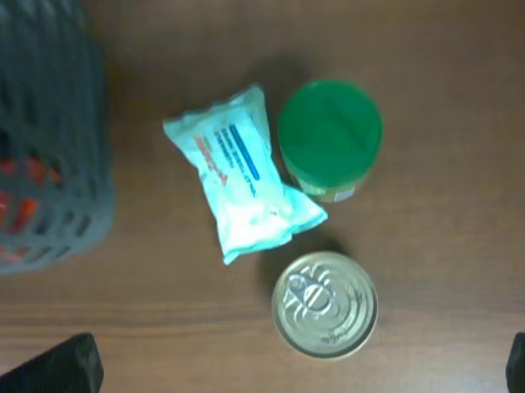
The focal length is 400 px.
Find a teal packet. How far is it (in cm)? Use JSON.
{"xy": [264, 211], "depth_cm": 30.0}
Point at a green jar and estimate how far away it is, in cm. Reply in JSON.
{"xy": [329, 116], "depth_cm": 25.5}
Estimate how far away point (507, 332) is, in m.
0.307
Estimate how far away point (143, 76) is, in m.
0.353
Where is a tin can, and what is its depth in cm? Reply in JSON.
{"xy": [324, 299], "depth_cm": 28.6}
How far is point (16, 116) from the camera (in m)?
0.205
